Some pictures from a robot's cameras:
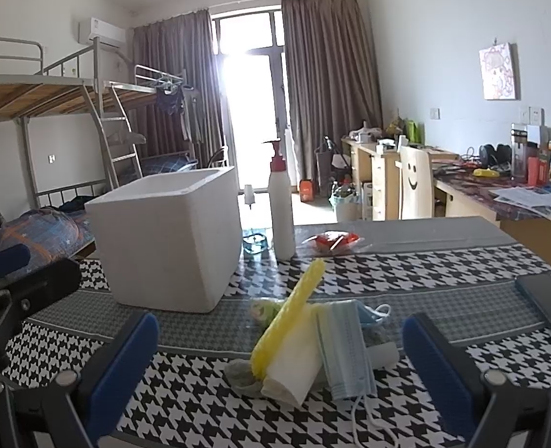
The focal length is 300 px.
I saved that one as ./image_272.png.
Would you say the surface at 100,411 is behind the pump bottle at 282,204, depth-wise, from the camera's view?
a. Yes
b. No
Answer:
b
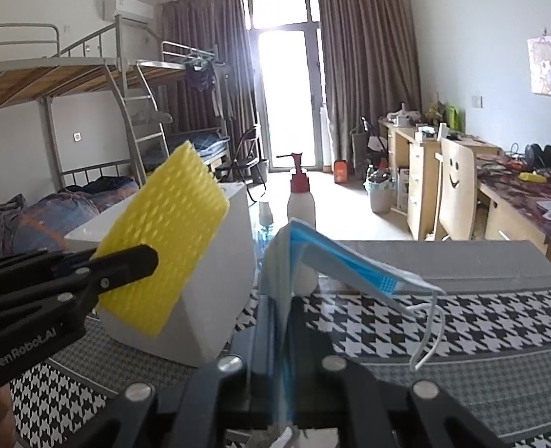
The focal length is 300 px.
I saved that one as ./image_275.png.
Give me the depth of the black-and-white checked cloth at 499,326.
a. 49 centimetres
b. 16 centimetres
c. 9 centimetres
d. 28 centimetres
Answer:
d
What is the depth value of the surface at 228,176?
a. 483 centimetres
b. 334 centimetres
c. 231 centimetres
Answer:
b
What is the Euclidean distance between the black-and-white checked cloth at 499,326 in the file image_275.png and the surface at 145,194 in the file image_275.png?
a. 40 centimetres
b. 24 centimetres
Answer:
a
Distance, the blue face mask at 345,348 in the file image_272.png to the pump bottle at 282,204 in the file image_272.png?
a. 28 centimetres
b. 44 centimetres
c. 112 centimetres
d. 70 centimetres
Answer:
a
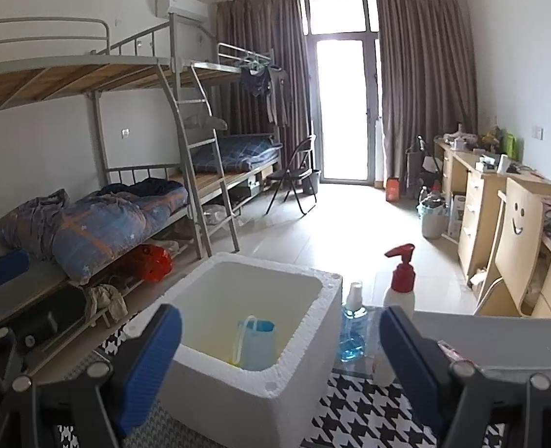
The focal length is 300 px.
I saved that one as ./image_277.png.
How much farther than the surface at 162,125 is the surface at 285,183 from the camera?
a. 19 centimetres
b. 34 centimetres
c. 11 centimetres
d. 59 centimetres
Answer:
d
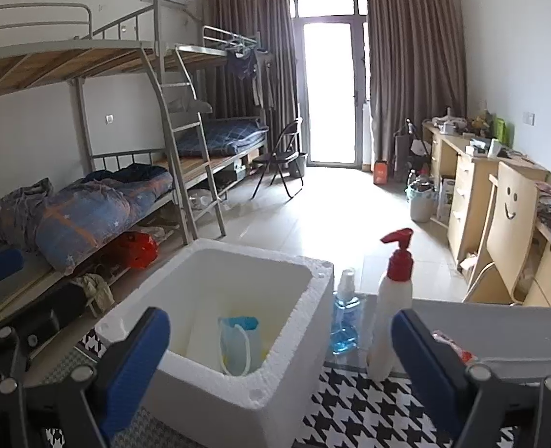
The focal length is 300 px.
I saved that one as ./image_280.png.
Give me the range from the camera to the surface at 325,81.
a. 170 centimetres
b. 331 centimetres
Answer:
b
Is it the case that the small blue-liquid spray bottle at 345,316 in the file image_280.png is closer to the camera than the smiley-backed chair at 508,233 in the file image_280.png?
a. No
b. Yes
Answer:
b
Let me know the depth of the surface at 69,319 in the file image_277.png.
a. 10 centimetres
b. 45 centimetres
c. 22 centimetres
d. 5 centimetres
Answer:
a
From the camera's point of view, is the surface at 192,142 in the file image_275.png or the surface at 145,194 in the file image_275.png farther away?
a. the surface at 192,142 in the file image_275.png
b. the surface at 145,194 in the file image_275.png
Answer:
a
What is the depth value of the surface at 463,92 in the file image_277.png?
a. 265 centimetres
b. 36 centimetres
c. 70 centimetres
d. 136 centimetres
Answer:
a
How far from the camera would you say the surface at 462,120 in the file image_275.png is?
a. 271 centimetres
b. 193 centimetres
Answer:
b
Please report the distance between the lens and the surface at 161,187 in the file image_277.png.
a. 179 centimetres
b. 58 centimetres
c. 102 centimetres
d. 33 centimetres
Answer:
a
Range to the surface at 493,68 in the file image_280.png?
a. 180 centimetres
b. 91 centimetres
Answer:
a
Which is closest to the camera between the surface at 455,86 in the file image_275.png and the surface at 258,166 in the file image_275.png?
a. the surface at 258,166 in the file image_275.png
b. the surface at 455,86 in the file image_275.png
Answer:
b
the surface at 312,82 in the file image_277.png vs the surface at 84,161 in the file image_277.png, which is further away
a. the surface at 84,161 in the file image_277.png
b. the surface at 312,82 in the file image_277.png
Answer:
b
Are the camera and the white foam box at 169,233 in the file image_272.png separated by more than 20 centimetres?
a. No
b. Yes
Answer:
b
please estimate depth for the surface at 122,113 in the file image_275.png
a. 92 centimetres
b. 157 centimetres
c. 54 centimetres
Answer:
b
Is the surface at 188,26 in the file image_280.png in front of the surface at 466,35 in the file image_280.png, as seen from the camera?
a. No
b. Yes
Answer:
a
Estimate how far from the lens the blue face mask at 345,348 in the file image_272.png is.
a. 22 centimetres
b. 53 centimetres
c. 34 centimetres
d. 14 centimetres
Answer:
a
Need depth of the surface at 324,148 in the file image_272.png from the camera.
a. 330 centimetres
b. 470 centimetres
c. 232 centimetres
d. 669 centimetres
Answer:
a
